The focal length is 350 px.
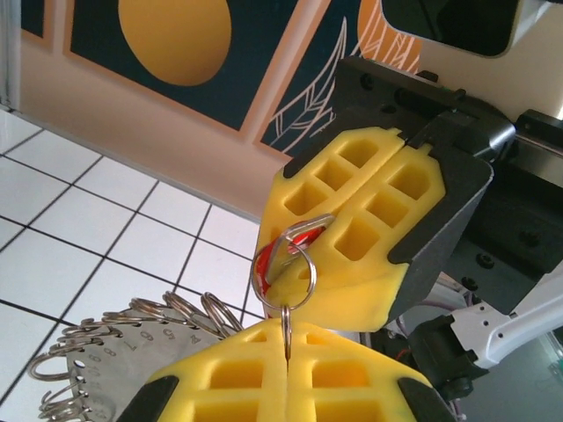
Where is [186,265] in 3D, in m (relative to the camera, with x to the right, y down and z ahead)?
(-0.135, 0.076, 0.507)

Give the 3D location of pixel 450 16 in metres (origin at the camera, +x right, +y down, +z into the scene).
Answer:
(0.047, -0.054, 0.095)

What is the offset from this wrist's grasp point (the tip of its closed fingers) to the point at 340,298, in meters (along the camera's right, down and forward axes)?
(0.015, -0.011, 0.001)

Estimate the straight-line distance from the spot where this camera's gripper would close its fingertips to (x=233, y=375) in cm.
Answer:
2.4

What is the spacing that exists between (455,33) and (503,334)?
1.353 ft

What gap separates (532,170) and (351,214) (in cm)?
6.4

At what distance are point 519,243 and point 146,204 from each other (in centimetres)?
52.9

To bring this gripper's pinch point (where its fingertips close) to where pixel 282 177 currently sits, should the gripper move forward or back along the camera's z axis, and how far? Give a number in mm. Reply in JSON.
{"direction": "forward", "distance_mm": 21}

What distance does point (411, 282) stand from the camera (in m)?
0.101

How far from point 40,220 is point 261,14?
16.81 inches

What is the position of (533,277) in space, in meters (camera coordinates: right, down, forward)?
(0.088, 0.022, 0.120)

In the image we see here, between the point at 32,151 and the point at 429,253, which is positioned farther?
the point at 32,151

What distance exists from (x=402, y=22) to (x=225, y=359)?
108 mm

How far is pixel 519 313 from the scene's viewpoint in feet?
1.283

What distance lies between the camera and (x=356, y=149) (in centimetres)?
11.5

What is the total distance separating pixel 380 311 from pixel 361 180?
3.9 centimetres

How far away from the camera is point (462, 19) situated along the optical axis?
93mm

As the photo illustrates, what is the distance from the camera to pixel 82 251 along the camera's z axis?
1.466 feet

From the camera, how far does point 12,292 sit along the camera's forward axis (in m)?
0.375

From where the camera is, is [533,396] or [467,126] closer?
[467,126]

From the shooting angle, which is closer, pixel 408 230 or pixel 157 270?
pixel 408 230

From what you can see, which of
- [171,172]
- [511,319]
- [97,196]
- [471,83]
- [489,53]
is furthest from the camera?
[171,172]

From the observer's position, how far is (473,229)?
0.131 m

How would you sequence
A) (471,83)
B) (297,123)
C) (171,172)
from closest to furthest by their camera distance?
(471,83) → (297,123) → (171,172)

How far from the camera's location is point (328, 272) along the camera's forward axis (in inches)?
3.73

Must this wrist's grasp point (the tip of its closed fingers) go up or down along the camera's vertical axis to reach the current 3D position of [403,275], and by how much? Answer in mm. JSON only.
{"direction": "up", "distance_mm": 18}

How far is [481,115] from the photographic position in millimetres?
108
